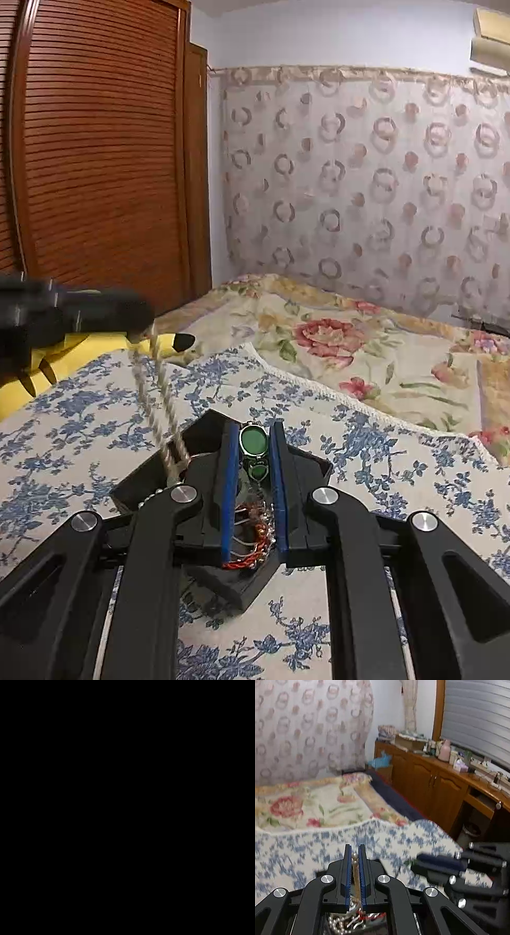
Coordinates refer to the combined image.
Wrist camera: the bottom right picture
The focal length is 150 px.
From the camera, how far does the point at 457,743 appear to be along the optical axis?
63.53 inches

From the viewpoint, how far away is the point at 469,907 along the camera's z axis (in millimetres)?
93

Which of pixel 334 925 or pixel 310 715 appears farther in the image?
pixel 310 715

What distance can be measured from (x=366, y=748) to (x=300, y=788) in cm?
134.5

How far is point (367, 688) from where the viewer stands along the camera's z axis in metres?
1.650

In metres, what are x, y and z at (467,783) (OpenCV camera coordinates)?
(0.761, -0.215, 1.193)

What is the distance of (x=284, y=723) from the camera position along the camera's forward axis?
1353mm

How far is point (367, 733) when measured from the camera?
203.0 centimetres

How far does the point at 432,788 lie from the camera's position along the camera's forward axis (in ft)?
5.057

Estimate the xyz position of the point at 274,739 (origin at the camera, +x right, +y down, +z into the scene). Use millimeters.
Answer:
(-1255, -854, 1367)

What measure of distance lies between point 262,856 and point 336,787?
2.826 feet

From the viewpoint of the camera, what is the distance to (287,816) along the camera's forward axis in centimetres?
82.7

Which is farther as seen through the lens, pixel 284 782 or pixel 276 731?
pixel 284 782

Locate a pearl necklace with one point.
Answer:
(354,867)

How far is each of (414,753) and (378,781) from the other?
0.630m

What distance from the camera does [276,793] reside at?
103.1 cm

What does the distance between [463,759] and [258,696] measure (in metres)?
2.453
